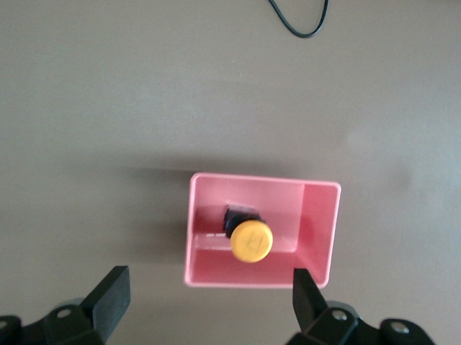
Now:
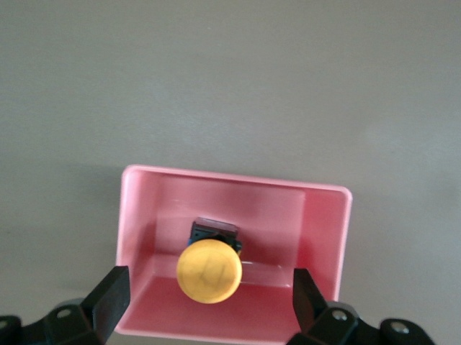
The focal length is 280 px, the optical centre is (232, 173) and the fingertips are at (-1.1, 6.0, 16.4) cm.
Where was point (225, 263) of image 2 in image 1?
[262, 236]
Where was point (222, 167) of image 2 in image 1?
[246, 167]
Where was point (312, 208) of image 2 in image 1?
[311, 196]
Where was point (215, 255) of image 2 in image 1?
[257, 231]
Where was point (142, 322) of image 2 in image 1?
[202, 277]
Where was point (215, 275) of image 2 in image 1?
[256, 244]
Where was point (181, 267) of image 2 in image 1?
[235, 239]
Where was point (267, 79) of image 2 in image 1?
[276, 100]
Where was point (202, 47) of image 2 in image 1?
[227, 76]
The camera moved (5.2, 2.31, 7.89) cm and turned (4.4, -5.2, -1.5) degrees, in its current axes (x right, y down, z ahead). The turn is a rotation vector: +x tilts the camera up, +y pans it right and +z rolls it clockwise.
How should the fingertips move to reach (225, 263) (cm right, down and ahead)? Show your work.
Match in image 1: (262, 236)
Lens distortion: small
Corrected for the turn = (262, 236) rotated by (-4.4, 5.2, 1.5) degrees = (287, 261)
Disparity in x = 287 - 225 = 62 px
Pixels from centre = 287 - 232 = 55 px
Depth = (focal length * move right - pixels from centre * move ahead) / disparity = (280 * 5.2 - 55 * 7.89) / 62 = (1456 - 433.95) / 62 = 1022.05 / 62 = 16.5 cm
Right of the camera = (x - centre x) * depth / focal length = (225 - 232) * 16.5 / 280 = -0.4 cm
Down from the camera = (y - centre y) * depth / focal length = (263 - 173) * 16.5 / 280 = 5.3 cm
From the fingertips = (right, down, depth) - fingertips = (-0.4, 5.3, 16.5) - (-1.1, 6.0, 16.4) = (0.7, -0.7, 0.1) cm
Between the fingers? yes
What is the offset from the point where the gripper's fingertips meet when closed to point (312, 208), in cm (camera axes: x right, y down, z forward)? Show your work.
Match in image 1: (311, 196)
Lens distortion: small
Corrected for the turn = (311, 196) rotated by (-4.4, 5.2, 1.5) degrees = (339, 221)
Disparity in x = 339 - 312 = 27 px
Pixels from centre = 339 - 232 = 107 px
Depth = (focal length * move right - pixels from centre * move ahead) / disparity = (280 * 5.2 - 107 * 7.89) / 27 = (1456 - 844.23) / 27 = 611.77 / 27 = 22.7 cm
Right of the camera = (x - centre x) * depth / focal length = (312 - 232) * 22.7 / 280 = 6.5 cm
Down from the camera = (y - centre y) * depth / focal length = (208 - 173) * 22.7 / 280 = 2.8 cm
From the fingertips = (right, down, depth) - fingertips = (6.5, 2.8, 22.7) - (-1.1, 6.0, 16.4) = (7.6, -3.2, 6.3) cm
Between the fingers? no
